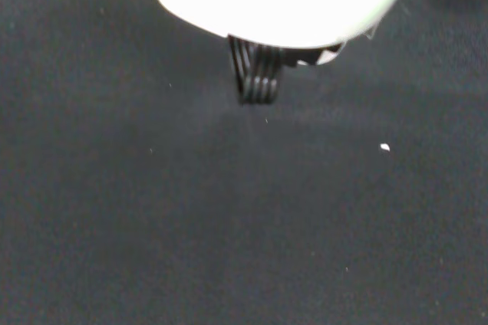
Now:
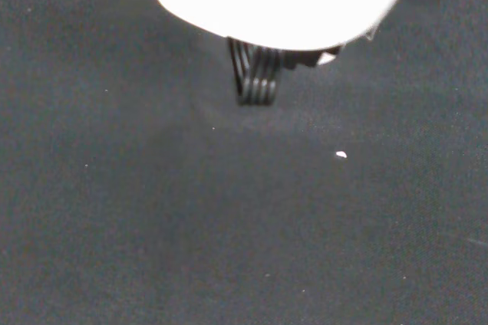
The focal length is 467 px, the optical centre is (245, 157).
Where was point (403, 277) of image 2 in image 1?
[440, 260]
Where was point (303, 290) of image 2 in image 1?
[346, 268]
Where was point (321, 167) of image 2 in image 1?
[365, 157]
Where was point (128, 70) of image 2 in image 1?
[191, 65]
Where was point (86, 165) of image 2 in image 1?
[152, 149]
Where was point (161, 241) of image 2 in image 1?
[218, 218]
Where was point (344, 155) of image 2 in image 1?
[388, 148]
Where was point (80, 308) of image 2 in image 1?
[145, 274]
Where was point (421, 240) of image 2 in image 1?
[458, 227]
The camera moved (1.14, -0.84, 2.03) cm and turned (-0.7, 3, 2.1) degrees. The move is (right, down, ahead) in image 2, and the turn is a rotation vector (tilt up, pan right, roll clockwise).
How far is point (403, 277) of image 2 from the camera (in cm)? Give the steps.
Match in image 1: (440, 260)
Lens distortion: small
Without the rotation = (440, 260) rotated by (0.7, -3, -2.1) degrees = (415, 245)
Shift in y = 245 − 277 = -32 px
Pixels from centre = 245 − 157 = 88 px
Depth = (focal length × move down − pixels from centre × move ahead) / shift = (467 × (-0.84) − 88 × 2.03) / (-32) = (-392.28 − 178.64) / (-32) = -570.92 / (-32) = 17.8 cm
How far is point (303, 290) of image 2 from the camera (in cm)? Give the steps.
Match in image 1: (346, 268)
Lens distortion: small
Without the rotation = (346, 268) rotated by (0.7, -3, -2.1) degrees = (324, 258)
Shift in y = 258 − 290 = -32 px
Pixels from centre = 258 − 157 = 101 px
Depth = (focal length × move down − pixels from centre × move ahead) / shift = (467 × (-0.84) − 101 × 2.03) / (-32) = (-392.28 − 205.03) / (-32) = -597.31 / (-32) = 18.7 cm
